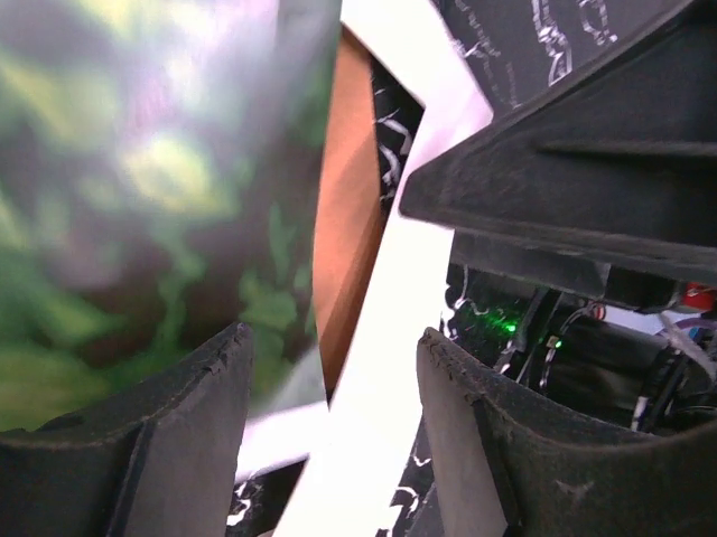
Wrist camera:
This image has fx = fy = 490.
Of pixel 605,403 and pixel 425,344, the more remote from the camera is pixel 605,403.
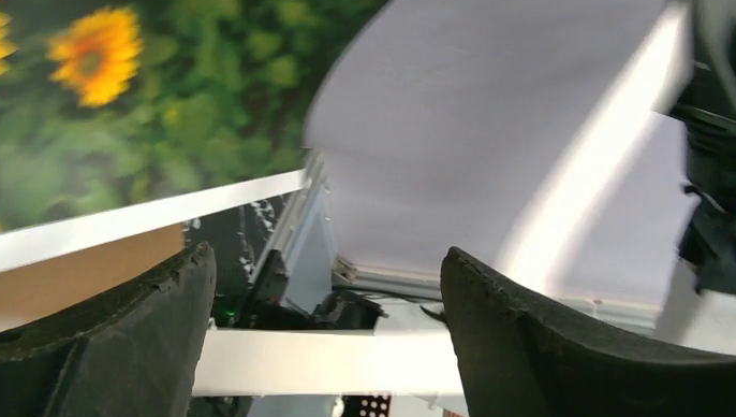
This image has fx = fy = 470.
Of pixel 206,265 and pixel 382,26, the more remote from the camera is pixel 382,26.
